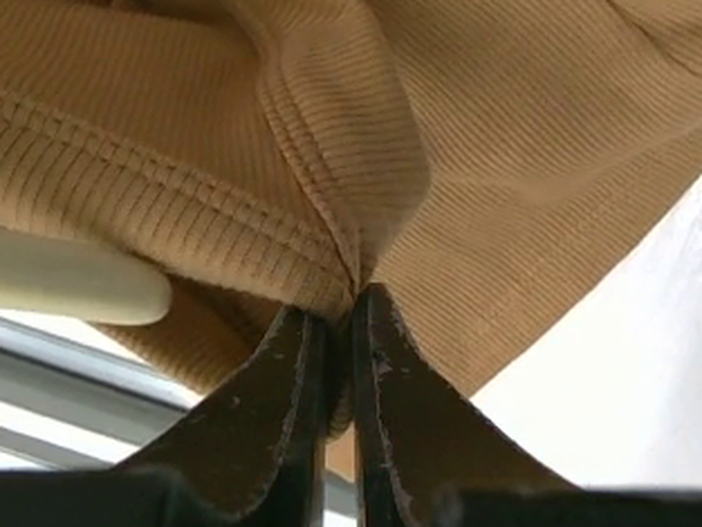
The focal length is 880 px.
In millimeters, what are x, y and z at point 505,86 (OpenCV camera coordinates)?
(34, -39, 188)

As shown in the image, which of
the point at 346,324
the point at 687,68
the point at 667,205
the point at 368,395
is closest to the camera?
the point at 368,395

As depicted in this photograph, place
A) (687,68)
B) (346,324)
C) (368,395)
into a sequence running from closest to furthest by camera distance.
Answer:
(368,395) < (346,324) < (687,68)

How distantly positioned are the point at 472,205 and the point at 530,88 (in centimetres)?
3.6

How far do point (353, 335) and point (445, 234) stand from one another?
0.105m

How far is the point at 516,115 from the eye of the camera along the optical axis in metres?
0.189

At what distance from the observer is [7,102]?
0.422 ft

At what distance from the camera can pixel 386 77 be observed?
0.147 meters

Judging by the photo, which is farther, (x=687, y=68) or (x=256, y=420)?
(x=687, y=68)

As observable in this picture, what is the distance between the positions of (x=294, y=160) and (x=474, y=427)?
6.3 centimetres

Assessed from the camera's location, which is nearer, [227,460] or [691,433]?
[227,460]

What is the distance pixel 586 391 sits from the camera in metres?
0.248

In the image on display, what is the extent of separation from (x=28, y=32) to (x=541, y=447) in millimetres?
182

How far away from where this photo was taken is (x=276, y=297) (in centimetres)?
13.3

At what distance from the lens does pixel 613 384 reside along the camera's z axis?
246 mm

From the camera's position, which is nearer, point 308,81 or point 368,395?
point 368,395

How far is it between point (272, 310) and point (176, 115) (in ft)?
0.117

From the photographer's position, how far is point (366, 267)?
0.460ft

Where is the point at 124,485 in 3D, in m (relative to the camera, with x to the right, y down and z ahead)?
(-0.009, 0.008, 0.035)

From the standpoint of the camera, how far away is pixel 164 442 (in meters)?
0.083

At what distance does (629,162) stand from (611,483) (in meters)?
0.113

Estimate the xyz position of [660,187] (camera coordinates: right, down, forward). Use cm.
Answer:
(7.6, -1.9, 21.2)

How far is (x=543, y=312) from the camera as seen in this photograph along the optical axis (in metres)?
0.233
